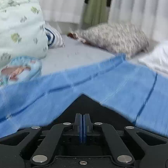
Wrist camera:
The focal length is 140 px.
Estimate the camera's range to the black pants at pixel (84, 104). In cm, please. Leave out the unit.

35.4

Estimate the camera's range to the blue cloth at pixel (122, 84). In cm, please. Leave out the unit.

50.1

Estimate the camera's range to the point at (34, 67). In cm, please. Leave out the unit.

39.3

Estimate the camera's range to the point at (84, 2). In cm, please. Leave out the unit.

147.4

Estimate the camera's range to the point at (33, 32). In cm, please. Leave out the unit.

54.4

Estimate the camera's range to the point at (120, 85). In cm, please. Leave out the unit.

48.4

